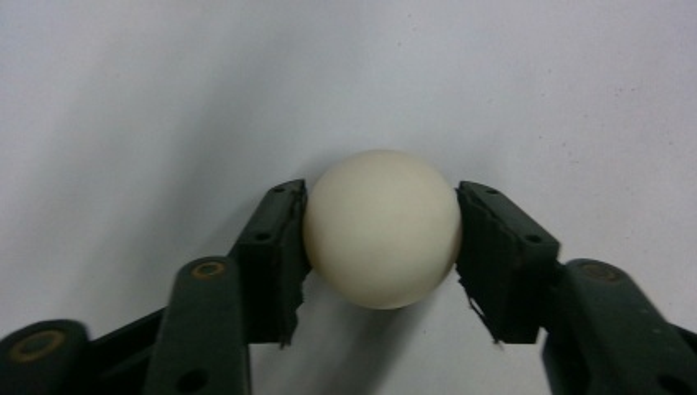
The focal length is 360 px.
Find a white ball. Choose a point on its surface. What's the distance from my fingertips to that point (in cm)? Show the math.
Where the fingertips would meet: pixel (378, 221), depth ≈ 11.4 cm
White ball: pixel (380, 226), depth ≈ 6.7 cm
Ahead = object depth − fingertip depth = 6.7 − 11.4 = -4.7 cm
Right of the fingertips ≈ -0.4 cm
Down from the fingertips ≈ -0.2 cm
Distance = √(ahead² + right² + down²) = √((-4.7)² + (-0.4)² + (-0.2)²) = 4.7 cm
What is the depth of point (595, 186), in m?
0.112
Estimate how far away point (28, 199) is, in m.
0.106
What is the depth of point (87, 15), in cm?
10.5
